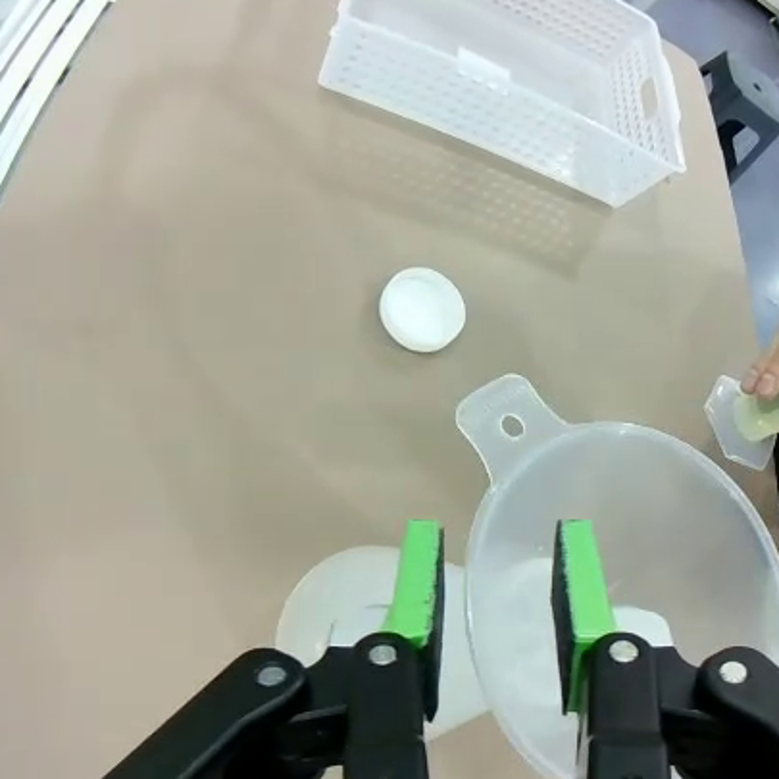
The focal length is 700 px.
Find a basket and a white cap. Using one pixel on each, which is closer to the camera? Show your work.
Basket: at (466, 35), depth ~ 56.8 cm
White cap: at (420, 302), depth ~ 42.8 cm
Depths: 42.8 < 56.8
Closer: white cap
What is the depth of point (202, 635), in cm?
30.1
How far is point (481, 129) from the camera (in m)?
0.496
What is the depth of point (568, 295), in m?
0.502
